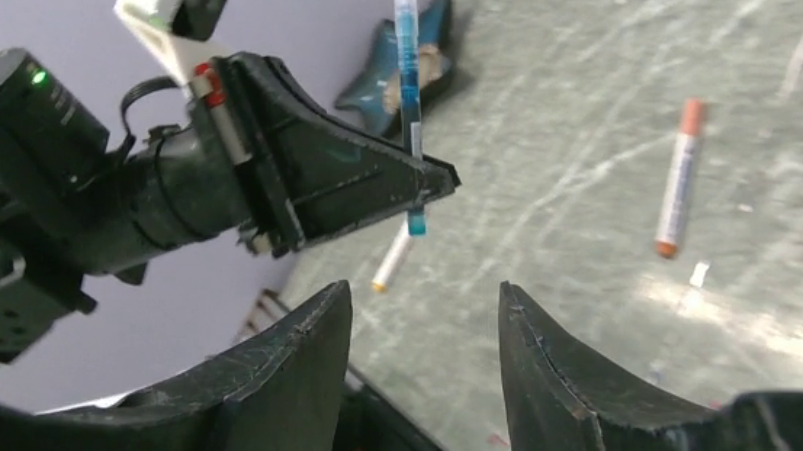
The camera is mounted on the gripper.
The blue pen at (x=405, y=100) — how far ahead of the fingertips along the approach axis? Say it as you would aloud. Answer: fifteen centimetres
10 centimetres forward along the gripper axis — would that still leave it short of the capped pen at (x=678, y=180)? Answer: yes
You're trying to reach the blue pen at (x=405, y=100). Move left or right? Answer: left
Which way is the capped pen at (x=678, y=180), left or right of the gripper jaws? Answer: right
